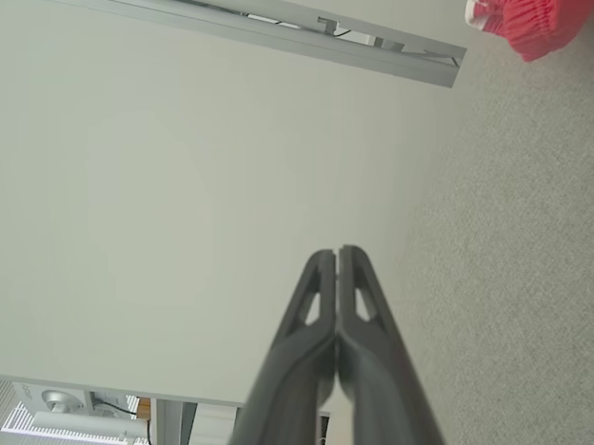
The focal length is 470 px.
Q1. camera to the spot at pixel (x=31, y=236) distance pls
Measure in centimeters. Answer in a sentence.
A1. In this image, the depth of the spot at pixel (x=31, y=236) is roughly 99.1 cm.

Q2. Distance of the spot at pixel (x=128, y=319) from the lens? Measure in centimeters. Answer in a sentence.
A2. Looking through the camera, the spot at pixel (x=128, y=319) is about 113.6 cm away.

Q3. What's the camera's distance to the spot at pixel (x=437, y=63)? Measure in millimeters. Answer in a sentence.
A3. The distance from the camera to the spot at pixel (x=437, y=63) is 752 mm.

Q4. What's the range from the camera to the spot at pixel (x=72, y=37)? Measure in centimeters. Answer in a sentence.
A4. The estimated depth of the spot at pixel (x=72, y=37) from the camera is 75.7 cm.

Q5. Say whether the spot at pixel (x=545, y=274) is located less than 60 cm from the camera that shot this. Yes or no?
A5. Yes.

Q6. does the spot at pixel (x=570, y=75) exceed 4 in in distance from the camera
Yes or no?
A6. Yes.

